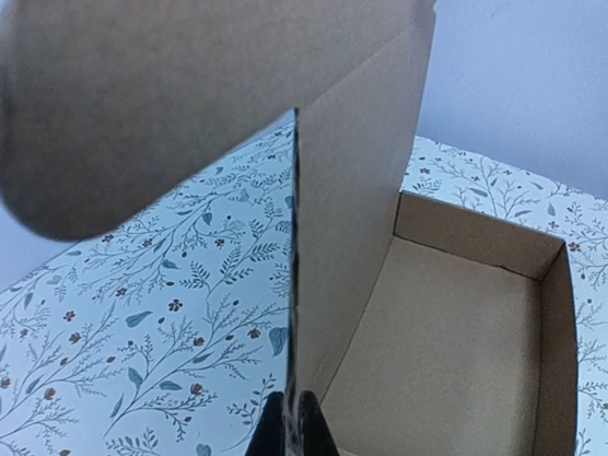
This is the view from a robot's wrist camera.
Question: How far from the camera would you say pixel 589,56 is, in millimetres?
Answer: 398

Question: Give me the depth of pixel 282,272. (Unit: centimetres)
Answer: 40.9

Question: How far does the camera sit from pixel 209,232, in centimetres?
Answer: 48.0

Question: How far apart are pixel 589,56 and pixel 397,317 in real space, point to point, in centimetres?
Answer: 47.8

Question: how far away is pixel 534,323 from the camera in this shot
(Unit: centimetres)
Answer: 30.9

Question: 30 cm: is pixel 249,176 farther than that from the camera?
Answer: Yes

